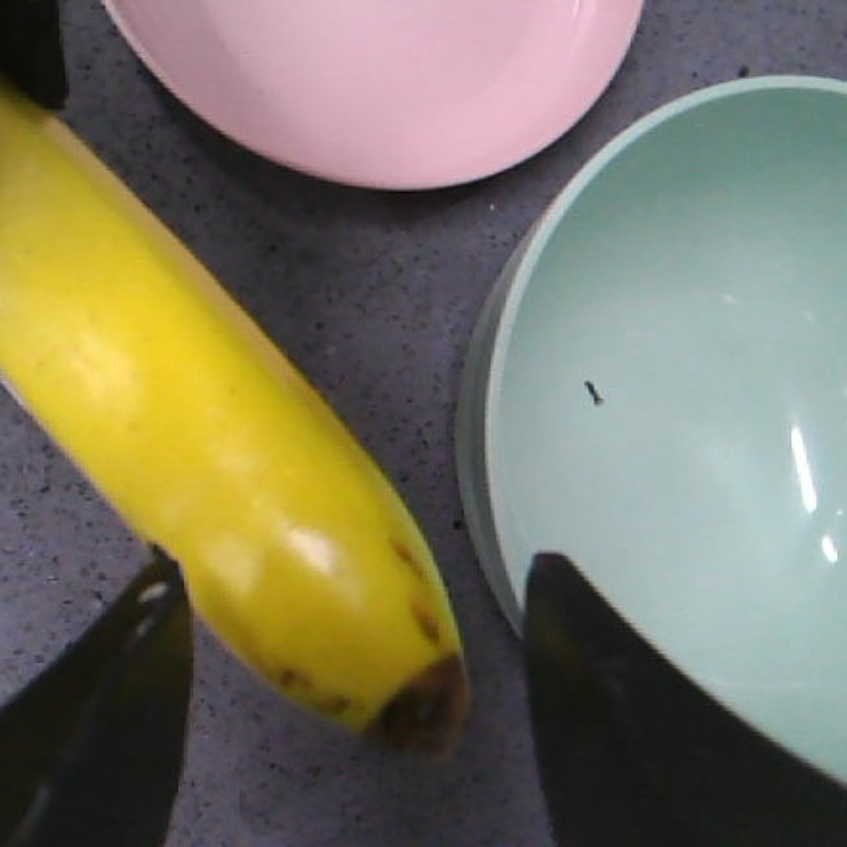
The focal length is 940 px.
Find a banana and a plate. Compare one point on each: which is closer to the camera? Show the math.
Banana: pixel (140, 347), depth ≈ 14.8 cm
Plate: pixel (370, 23), depth ≈ 32.1 cm
Depths: 14.8 < 32.1
Closer to the camera: banana
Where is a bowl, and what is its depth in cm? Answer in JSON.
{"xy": [736, 405], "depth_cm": 34.0}
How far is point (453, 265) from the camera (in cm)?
32.8
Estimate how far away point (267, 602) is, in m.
0.142
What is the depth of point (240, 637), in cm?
14.4
